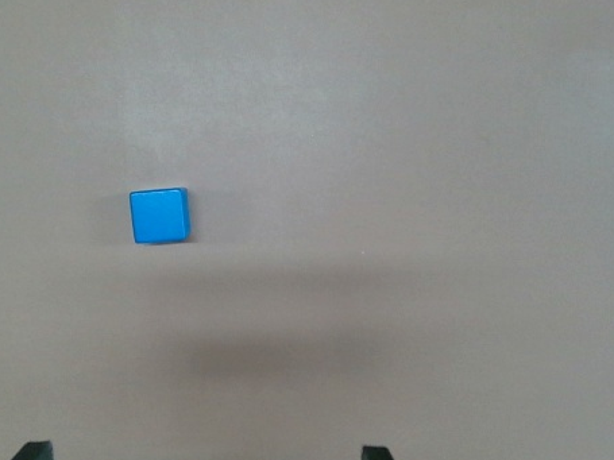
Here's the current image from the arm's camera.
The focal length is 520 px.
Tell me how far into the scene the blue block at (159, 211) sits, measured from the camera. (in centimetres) 49.8 cm.
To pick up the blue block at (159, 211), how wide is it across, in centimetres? 5.3 cm.
